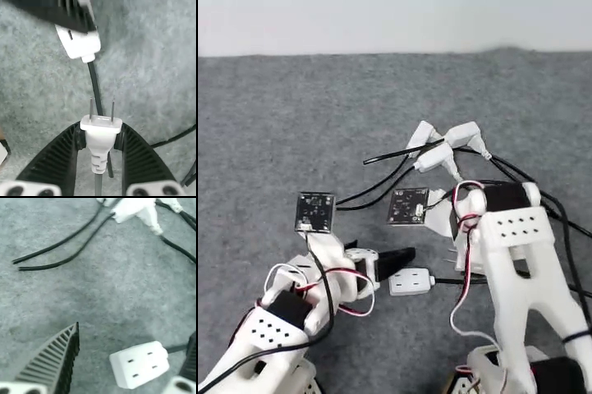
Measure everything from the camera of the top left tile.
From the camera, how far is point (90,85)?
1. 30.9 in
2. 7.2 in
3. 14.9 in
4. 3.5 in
2
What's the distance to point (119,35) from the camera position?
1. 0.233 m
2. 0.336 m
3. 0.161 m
3
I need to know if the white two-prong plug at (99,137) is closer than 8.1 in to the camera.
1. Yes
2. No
1
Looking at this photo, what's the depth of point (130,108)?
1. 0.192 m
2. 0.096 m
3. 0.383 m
1
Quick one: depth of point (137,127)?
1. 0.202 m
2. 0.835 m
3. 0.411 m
1
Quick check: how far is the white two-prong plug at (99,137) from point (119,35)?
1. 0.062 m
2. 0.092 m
2
